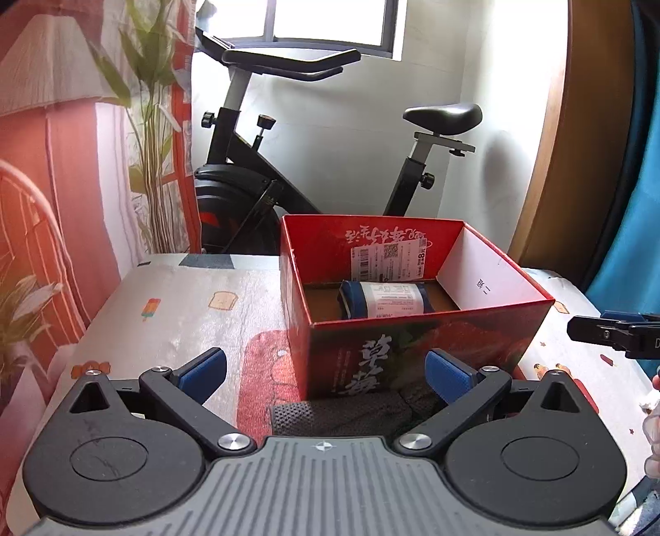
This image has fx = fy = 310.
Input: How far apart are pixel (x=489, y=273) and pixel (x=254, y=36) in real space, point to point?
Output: 126.7 centimeters
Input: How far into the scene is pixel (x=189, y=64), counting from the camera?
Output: 57.6 centimeters
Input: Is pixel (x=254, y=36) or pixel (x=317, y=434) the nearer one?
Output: Pixel (x=317, y=434)
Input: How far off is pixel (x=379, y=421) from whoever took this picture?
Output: 27.9 centimeters
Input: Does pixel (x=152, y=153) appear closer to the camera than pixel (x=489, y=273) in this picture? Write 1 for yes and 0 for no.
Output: 0
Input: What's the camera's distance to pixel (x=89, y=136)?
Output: 31.2 centimeters
